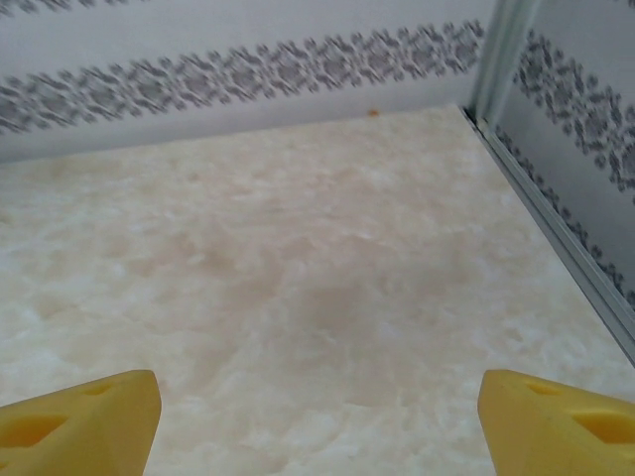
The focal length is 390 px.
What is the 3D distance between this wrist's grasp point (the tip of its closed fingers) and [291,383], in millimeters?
236

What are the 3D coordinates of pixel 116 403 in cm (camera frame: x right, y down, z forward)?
(-3.9, 3.1, 7.6)

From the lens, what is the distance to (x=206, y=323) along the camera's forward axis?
0.353 metres

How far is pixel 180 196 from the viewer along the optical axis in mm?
462

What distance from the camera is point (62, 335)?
352 millimetres

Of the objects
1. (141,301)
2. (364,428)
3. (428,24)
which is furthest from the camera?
(428,24)

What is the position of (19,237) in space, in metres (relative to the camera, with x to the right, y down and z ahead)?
(-0.335, -0.005, 0.433)

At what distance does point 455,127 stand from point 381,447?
16.26 inches

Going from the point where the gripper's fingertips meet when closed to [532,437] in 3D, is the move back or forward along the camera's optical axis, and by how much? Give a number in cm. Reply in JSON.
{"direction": "back", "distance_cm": 2.1}

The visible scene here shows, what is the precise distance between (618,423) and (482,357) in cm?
27.1

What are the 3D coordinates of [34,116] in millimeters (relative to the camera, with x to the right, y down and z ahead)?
(-362, -161, 493)

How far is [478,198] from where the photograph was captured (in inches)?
17.22

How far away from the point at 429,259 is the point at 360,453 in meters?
0.191

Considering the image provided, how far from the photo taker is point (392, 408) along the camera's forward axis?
29.9 cm

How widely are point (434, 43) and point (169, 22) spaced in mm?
329

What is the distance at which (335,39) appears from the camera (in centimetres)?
48.5

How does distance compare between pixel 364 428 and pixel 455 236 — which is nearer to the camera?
pixel 364 428

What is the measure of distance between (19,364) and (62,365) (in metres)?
0.039

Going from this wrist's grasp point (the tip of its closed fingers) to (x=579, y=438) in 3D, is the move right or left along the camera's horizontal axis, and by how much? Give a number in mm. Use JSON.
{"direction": "right", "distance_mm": 41}

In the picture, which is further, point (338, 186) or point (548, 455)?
point (338, 186)

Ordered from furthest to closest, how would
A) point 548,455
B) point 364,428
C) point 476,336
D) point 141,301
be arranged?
point 141,301
point 476,336
point 364,428
point 548,455

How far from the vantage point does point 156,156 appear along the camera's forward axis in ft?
1.690

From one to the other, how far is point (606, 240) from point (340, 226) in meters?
0.281

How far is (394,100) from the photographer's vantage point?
562 mm

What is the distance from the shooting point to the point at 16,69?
451 millimetres

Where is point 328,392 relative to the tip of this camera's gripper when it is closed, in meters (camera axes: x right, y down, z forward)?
(0.008, 0.084, 0.216)

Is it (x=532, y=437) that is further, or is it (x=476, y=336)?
(x=476, y=336)
